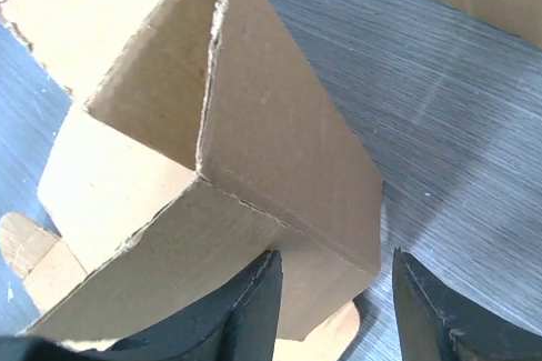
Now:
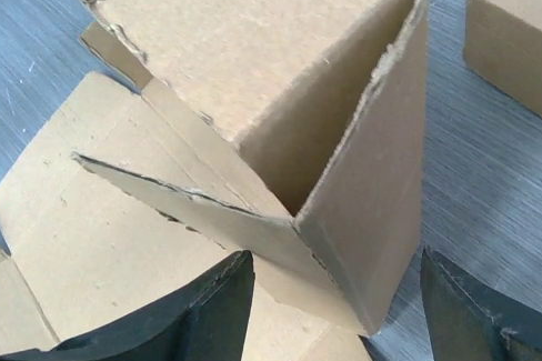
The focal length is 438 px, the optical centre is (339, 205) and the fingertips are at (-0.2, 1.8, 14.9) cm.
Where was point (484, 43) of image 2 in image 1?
out of view
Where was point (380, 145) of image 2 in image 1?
[255, 89]
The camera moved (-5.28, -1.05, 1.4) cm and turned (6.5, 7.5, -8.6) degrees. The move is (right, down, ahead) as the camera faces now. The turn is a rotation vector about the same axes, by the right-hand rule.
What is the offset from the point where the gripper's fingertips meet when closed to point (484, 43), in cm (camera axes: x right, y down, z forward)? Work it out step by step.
Same point in image 1: out of view, so can't triangulate
Depth ~ 24.2 cm
Right of the camera = (x - centre x) * depth / focal length = (484 - 339) * 24.2 / 438 = 8.0 cm
Down from the camera = (y - centre y) * depth / focal length = (43 - 205) * 24.2 / 438 = -9.0 cm
Offset = (right, down, depth) - fingertips = (8.0, -9.0, 24.2) - (-0.2, 1.8, 14.9) = (8.2, -10.8, 9.3) cm
Is that point where the fingertips would close? no
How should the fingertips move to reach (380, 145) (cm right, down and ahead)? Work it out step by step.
Same point in image 1: (255, 89)
Lens distortion: small
Corrected for the turn = (255, 89) rotated by (-6.5, -7.5, 8.6) degrees = (212, 122)
Parallax in x = 212 - 380 = -168 px
Pixels from centre = 212 - 339 = -127 px
Depth = (focal length * move right - pixels from centre * move ahead) / parallax = (438 * (-5.28) - (-127) * 1.4) / (-168) = (-2312.64 - (-177.8)) / (-168) = -2134.84 / (-168) = 12.7 cm
Right of the camera = (x - centre x) * depth / focal length = (380 - 339) * 12.7 / 438 = 1.2 cm
Down from the camera = (y - centre y) * depth / focal length = (145 - 205) * 12.7 / 438 = -1.7 cm
Offset = (right, down, depth) - fingertips = (1.2, -1.7, 12.7) - (-0.2, 1.8, 14.9) = (1.4, -3.5, -2.2) cm
Is that point where the fingertips would close? no
